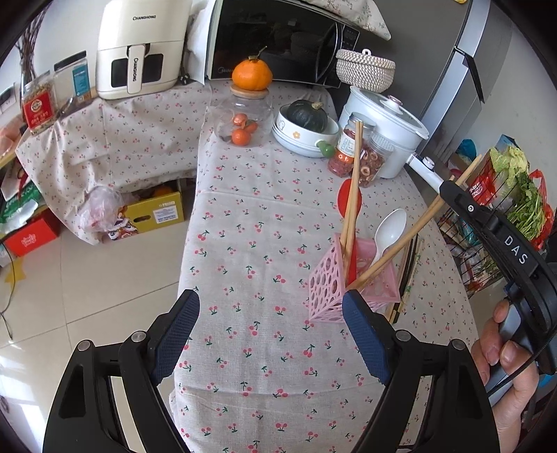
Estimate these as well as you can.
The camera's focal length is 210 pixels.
further back: pixel (219, 227) or the white spoon at (388, 232): pixel (219, 227)
measured distance pixel (106, 241) to the green squash at (306, 115): 70.2 centimeters
depth to the green squash at (306, 115): 41.9 centimeters
depth to the pink perforated utensil holder at (328, 281): 22.6 centimeters
pixel (106, 241) distance from viewpoint: 55.4 centimeters
